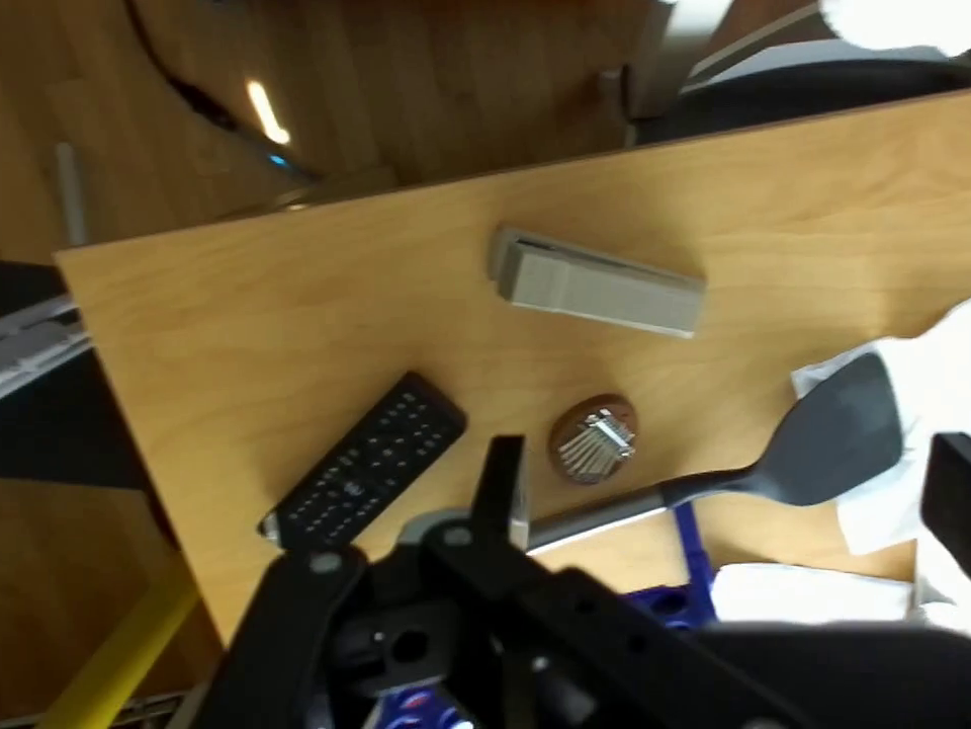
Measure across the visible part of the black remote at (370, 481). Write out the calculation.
Real size ≈ 5.4 cm
Endpoints: (335, 446), (391, 502)
Size in pixels = sqrt((391 - 335)^2 + (502 - 446)^2) = 79 px
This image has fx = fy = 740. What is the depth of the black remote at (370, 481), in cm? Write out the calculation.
Depth = focal length * real size / size in pixels = 740 * 5.4 / 79 = 50.6 cm
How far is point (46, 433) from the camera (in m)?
1.320
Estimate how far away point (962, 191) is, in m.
0.486
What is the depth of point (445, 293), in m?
0.489
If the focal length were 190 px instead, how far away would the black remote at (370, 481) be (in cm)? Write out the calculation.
Depth = focal length * real size / size in pixels = 190 * 5.4 / 79 = 13.0 cm
